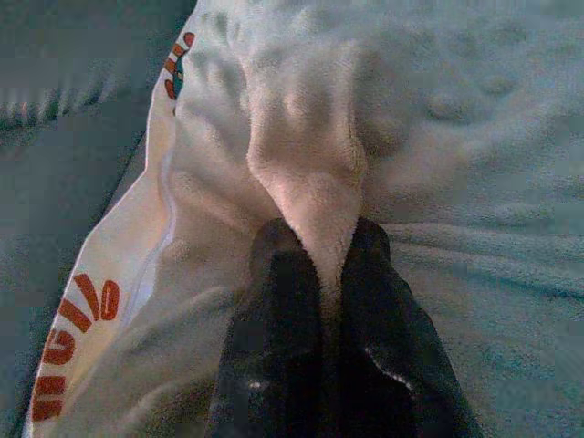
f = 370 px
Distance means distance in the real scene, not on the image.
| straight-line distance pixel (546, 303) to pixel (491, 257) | 0.6 in. |
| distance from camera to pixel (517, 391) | 3.0 in. |
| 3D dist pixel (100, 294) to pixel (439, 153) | 4.1 in. |
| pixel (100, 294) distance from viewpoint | 4.1 in. |
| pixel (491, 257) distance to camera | 3.5 in. |
